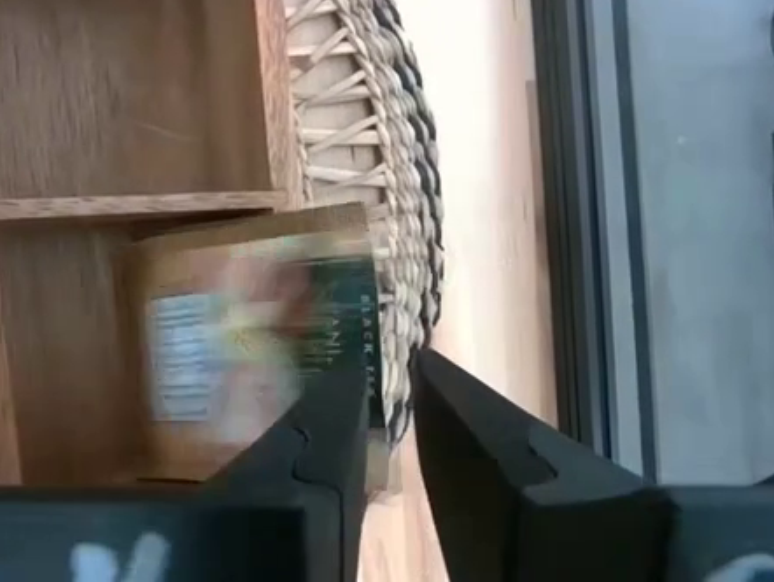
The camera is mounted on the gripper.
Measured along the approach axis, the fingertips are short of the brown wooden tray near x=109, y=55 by 7.8 centimeters.
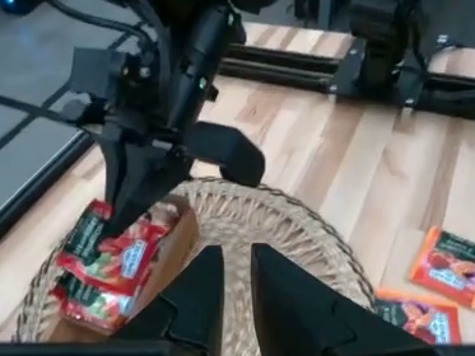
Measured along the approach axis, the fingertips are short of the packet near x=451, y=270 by 27.1 centimeters.
